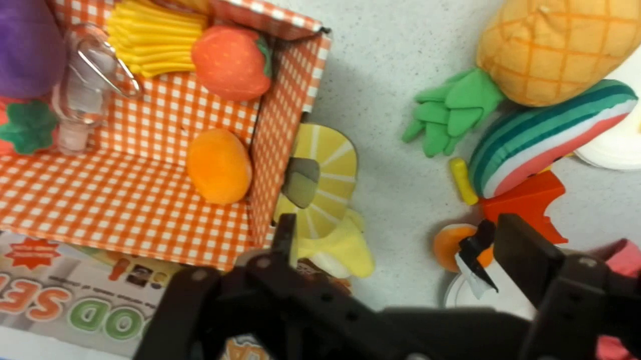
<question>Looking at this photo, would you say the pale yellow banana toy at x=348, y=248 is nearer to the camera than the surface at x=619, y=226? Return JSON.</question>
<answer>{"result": true}</answer>
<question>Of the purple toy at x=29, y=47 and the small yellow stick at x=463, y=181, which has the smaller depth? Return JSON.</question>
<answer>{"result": "purple toy"}</answer>
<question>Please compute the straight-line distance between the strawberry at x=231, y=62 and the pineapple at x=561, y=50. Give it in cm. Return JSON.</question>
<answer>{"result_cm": 20.5}</answer>
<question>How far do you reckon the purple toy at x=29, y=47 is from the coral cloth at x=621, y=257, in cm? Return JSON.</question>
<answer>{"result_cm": 56.0}</answer>
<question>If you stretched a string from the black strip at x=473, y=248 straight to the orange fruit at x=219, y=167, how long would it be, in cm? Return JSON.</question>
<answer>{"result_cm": 24.0}</answer>
